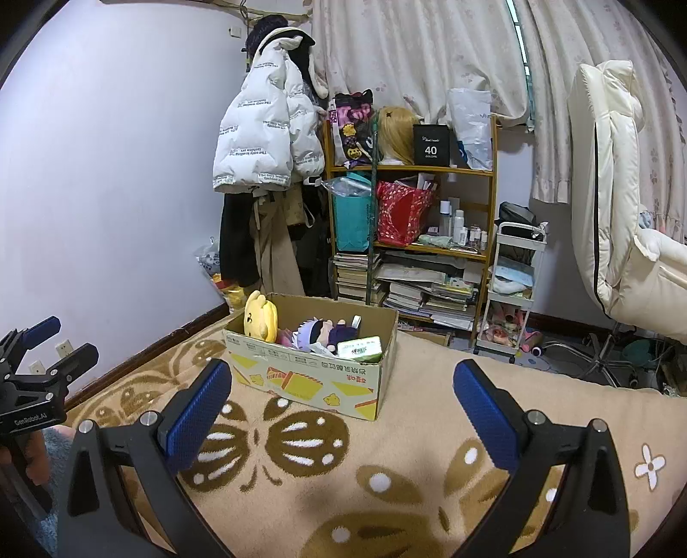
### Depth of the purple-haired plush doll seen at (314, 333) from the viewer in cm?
42.9 cm

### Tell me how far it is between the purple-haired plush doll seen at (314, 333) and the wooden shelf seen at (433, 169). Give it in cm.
77.8 cm

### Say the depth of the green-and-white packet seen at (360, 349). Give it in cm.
31.7 cm

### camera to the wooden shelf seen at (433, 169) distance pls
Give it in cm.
87.6 cm

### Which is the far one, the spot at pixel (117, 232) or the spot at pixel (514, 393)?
the spot at pixel (117, 232)

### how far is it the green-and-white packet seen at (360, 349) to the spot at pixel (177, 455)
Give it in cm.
27.1 cm

